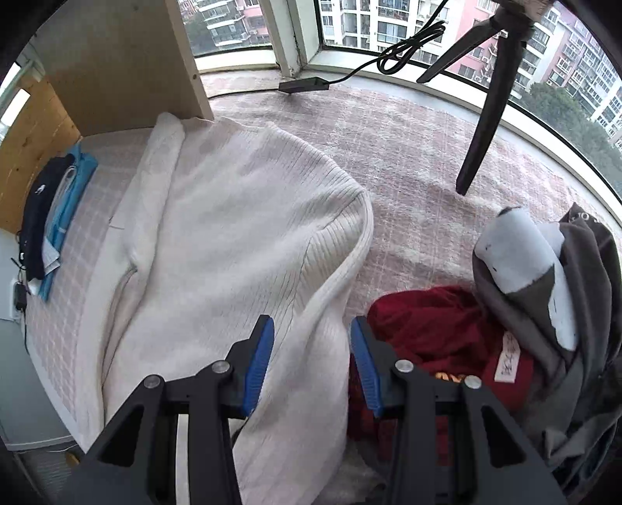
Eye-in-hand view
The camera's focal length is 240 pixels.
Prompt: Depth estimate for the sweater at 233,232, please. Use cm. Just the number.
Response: 19.8

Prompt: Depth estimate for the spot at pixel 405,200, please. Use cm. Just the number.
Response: 18.4

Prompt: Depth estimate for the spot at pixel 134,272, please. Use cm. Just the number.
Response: 19.9

